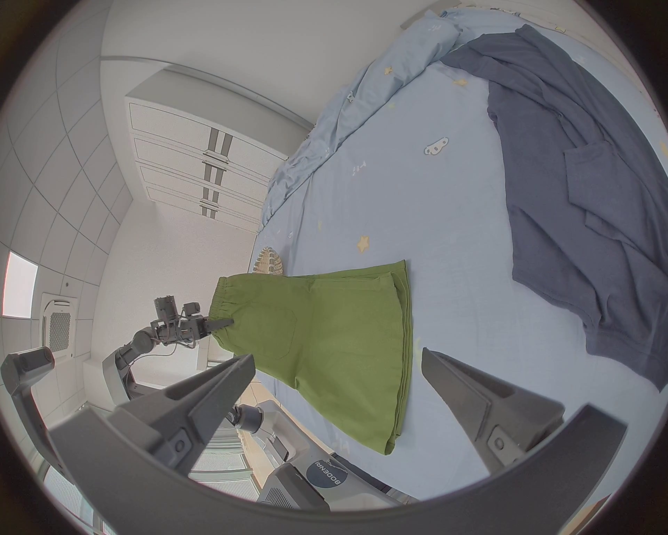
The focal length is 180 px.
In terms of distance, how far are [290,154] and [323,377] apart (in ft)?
4.946

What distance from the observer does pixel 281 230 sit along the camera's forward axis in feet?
2.836

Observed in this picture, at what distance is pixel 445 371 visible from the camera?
6.6cm

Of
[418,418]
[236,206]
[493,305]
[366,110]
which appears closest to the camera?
[493,305]

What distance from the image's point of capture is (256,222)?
7.403ft

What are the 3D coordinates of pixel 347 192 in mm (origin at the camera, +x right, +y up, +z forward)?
(36, 204, 466)

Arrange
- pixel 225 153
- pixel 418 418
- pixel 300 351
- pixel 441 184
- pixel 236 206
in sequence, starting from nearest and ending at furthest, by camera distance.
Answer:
pixel 418 418 → pixel 441 184 → pixel 300 351 → pixel 225 153 → pixel 236 206

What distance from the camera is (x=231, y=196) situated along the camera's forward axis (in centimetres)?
175.4

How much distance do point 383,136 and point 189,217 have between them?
9.630 feet

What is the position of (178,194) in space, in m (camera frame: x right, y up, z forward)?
(-1.880, 0.887, 1.658)

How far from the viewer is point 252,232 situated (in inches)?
99.49

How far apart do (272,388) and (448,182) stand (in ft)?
2.370

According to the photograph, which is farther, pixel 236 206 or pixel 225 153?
pixel 236 206

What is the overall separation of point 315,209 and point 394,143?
0.331m

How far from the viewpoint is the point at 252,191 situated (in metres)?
1.679

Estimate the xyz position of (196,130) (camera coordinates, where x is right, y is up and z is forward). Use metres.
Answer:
(-1.049, 1.055, 0.948)

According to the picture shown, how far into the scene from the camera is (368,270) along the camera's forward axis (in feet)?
1.049

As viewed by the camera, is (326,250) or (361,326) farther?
(326,250)

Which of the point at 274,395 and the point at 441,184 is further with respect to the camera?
the point at 274,395

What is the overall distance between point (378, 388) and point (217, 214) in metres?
2.601

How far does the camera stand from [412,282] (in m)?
0.253

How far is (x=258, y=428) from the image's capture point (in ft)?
1.346

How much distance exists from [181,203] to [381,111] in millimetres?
2561
